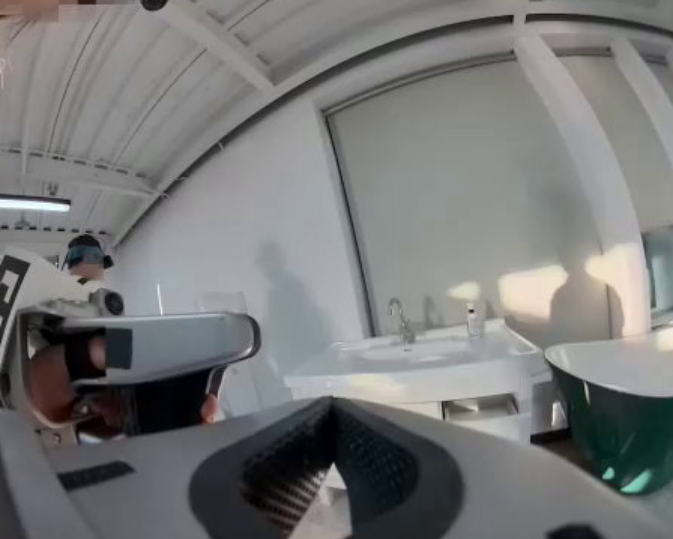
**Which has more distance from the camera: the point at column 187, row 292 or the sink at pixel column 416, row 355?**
the point at column 187, row 292

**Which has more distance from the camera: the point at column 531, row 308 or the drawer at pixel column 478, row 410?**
the point at column 531, row 308

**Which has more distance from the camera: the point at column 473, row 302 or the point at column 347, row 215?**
the point at column 347, row 215

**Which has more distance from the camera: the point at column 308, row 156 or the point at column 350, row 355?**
the point at column 308, row 156

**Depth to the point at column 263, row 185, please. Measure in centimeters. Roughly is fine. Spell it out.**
one hundred fifty-four centimetres

